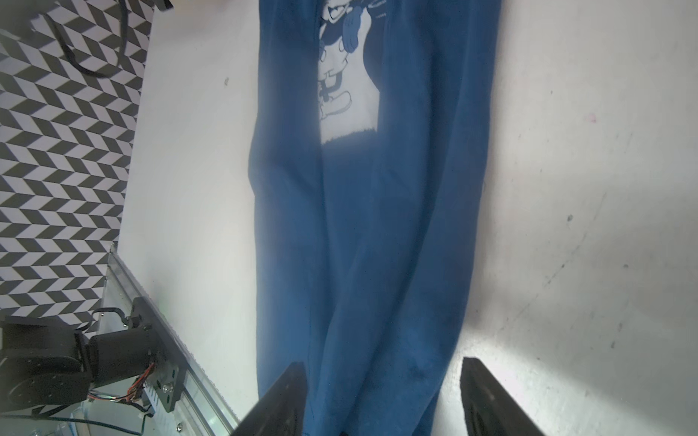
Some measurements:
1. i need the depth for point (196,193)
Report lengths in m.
0.333 m
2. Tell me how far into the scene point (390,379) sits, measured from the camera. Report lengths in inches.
5.9 in
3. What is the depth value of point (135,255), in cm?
44.2 cm
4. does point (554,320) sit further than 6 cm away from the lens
yes
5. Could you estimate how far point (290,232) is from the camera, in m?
0.205 m
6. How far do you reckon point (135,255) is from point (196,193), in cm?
22.0 cm
